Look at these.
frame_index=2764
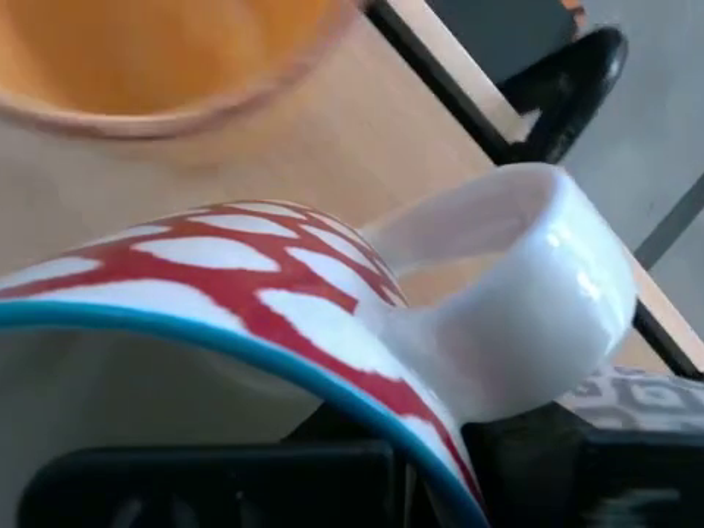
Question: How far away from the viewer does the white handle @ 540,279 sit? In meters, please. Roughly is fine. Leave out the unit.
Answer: 0.08

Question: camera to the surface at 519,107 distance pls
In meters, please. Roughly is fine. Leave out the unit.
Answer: 0.24

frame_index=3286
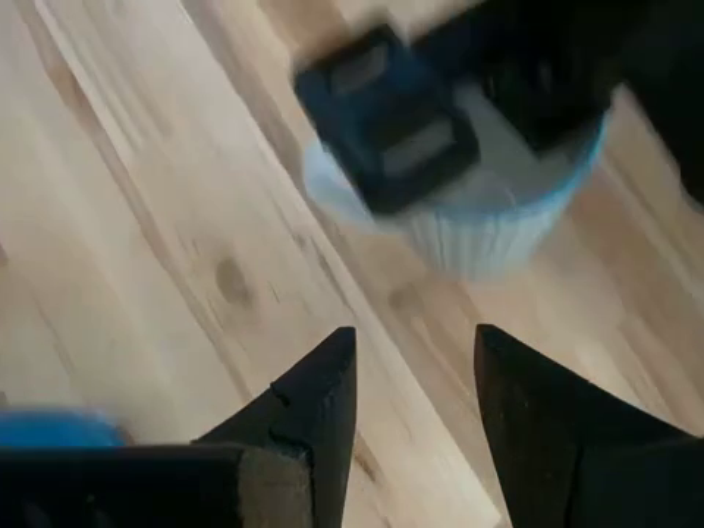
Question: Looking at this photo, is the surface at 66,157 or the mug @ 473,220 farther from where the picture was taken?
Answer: surface at 66,157

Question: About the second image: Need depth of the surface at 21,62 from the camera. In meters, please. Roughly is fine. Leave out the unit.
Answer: 0.34

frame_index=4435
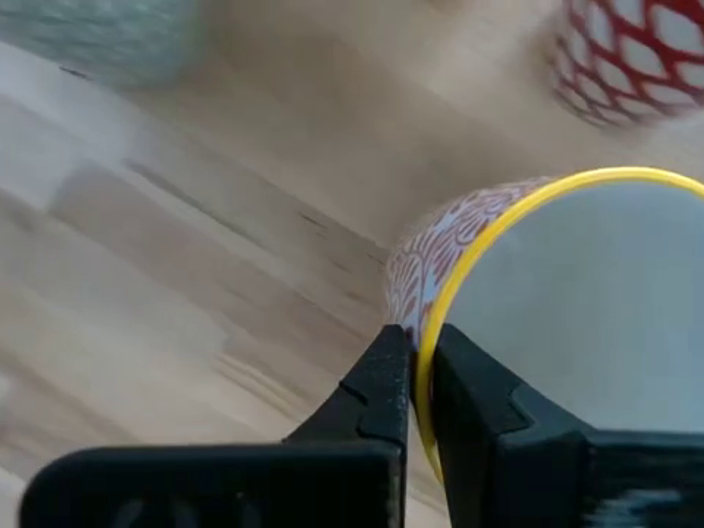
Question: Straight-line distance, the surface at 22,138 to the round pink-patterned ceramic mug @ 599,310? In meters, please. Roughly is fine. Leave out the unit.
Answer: 0.29

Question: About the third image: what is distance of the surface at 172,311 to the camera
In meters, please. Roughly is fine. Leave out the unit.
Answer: 0.26

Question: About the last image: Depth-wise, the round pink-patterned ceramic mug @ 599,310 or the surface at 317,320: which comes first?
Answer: round pink-patterned ceramic mug @ 599,310

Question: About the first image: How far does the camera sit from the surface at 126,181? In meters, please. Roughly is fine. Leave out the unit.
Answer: 0.17

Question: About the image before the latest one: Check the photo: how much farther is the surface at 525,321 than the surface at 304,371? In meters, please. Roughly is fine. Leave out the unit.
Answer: 0.20

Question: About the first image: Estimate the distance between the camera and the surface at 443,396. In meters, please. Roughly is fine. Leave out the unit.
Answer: 0.08

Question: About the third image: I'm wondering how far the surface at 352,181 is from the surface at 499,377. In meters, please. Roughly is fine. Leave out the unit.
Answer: 0.15

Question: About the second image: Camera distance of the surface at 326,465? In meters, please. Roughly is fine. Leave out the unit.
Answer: 0.07

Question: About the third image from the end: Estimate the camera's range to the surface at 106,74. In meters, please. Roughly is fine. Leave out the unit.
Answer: 0.17

